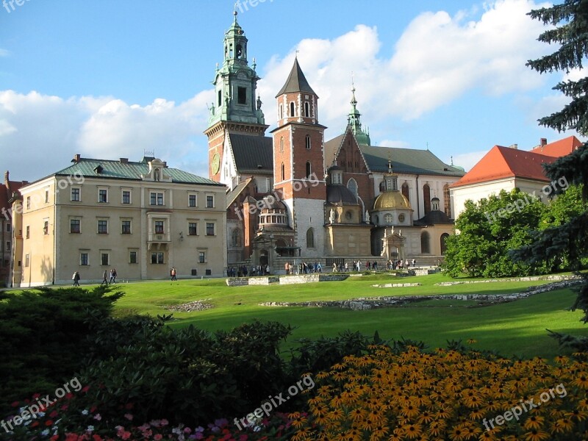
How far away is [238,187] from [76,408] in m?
69.9

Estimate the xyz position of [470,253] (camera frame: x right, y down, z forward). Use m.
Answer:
(11.23, 2.08, 38.03)

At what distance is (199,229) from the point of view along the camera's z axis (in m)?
57.6

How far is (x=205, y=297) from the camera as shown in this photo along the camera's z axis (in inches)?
1217

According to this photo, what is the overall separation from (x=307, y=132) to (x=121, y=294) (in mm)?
64159

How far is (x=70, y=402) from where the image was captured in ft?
26.9

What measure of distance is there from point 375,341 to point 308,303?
554 inches

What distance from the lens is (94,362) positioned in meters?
9.51

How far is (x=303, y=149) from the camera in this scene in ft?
246

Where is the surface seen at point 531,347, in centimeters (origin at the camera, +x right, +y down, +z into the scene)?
(432, 231, 1092)

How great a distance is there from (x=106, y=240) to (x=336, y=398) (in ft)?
163

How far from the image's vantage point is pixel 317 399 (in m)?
7.39

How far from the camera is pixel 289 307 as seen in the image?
22844mm

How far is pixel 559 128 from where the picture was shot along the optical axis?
9.52 m

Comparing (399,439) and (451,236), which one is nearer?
(399,439)

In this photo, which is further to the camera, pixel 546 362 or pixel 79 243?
pixel 79 243

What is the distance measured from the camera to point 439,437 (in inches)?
235

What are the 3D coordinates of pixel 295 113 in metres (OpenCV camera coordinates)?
(0.23, -13.58, 76.00)

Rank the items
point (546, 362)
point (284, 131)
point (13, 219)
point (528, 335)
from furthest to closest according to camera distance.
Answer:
1. point (284, 131)
2. point (13, 219)
3. point (528, 335)
4. point (546, 362)

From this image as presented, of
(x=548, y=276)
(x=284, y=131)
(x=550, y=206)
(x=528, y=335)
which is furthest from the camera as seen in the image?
(x=284, y=131)

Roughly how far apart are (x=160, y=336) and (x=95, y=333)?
281 centimetres

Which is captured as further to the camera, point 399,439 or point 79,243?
point 79,243

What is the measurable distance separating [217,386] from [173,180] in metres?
50.2
